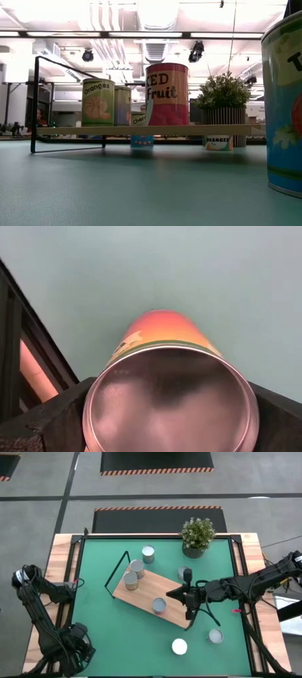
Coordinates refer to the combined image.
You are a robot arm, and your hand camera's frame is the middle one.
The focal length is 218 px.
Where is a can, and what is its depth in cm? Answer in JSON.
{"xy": [170, 396], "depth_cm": 9.5}
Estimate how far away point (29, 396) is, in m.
0.215
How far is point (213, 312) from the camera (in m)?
0.188
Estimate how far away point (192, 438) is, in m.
0.093
